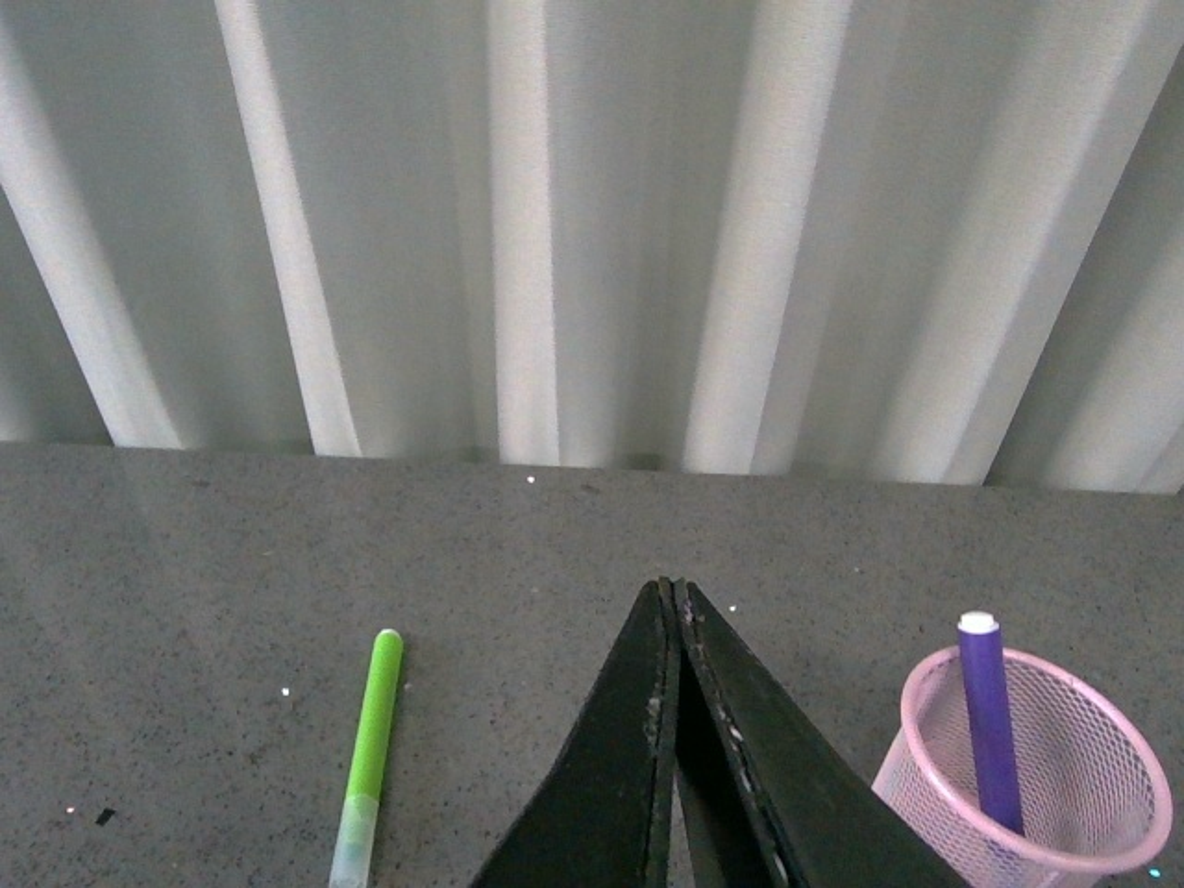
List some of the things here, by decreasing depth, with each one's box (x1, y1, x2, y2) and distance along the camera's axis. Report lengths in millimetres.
1. white curtain: [0, 0, 1184, 492], 503 mm
2. green marker: [329, 629, 403, 888], 313 mm
3. purple marker: [958, 610, 1023, 834], 286 mm
4. pink mesh cup: [873, 648, 1173, 888], 286 mm

